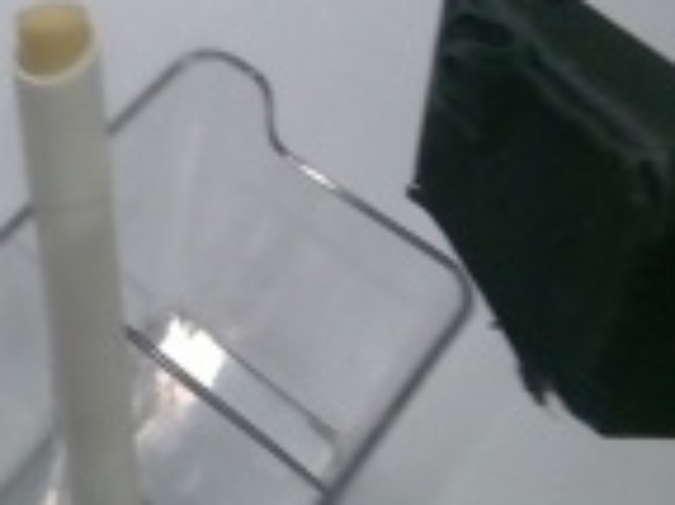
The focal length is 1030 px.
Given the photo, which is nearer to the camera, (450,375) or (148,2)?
(450,375)

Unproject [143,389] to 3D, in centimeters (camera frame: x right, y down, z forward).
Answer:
(-4.7, 3.3, 24.9)

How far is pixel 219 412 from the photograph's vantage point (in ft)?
0.821

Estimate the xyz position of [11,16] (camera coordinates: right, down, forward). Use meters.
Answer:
(-0.098, -0.071, 0.295)

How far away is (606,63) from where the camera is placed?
0.093 meters

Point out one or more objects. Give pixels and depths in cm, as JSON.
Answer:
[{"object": "organizer", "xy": [309, 280], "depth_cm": 20.5}, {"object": "white pen", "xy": [73, 280], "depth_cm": 15.2}]

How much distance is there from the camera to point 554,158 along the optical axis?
0.301 feet

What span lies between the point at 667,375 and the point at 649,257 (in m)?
0.012

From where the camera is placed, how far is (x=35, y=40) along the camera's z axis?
0.435ft

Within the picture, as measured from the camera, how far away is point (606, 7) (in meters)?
0.341

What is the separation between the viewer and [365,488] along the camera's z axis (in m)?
0.249

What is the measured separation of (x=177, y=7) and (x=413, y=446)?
14.6 cm

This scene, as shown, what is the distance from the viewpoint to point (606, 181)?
86 millimetres

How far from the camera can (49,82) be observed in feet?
0.438

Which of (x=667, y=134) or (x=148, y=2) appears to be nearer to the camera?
(x=667, y=134)

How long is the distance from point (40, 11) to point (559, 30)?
0.070 meters

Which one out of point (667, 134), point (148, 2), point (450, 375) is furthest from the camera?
point (148, 2)

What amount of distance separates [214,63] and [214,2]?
5.88 inches
